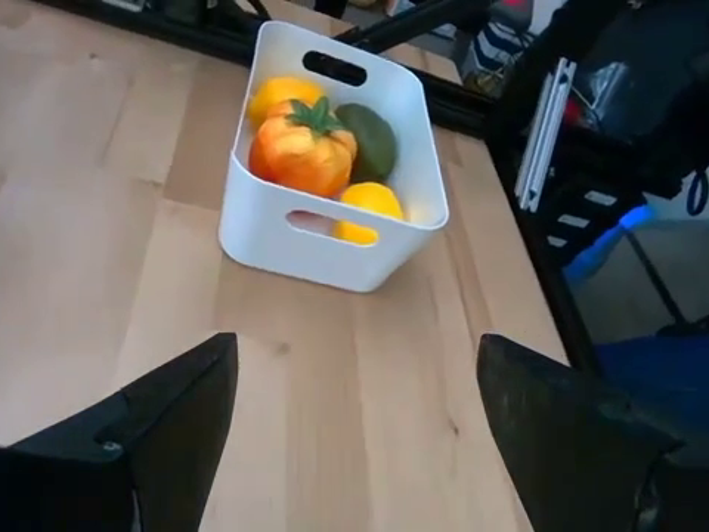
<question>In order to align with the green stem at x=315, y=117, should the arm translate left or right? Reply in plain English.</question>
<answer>Left!</answer>
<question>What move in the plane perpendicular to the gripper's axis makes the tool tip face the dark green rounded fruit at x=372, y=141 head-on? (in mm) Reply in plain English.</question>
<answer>Shift it 32 mm right and 23 mm up.</answer>
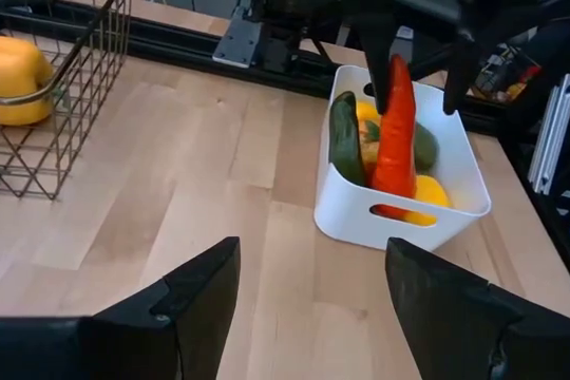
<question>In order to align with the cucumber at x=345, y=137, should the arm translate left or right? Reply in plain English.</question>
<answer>Right!</answer>
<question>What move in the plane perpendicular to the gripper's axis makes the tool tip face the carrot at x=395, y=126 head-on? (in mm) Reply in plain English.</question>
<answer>Shift it 80 mm right and 14 mm up.</answer>
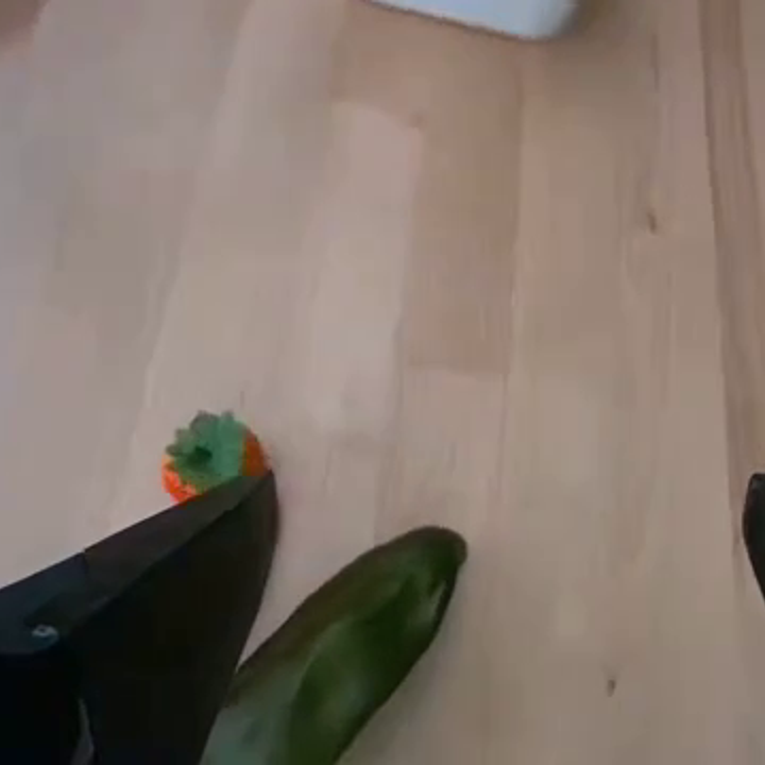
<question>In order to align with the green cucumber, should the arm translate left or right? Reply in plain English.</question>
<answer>Left!</answer>
